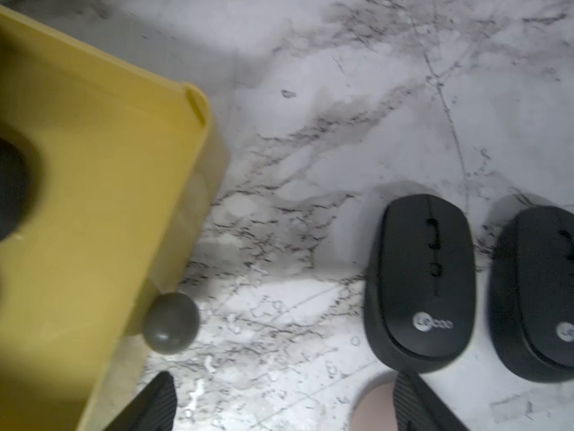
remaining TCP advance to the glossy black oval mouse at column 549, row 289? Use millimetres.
roughly 70 mm

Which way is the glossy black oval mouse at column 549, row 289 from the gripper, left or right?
right

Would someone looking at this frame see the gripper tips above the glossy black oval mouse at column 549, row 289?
no

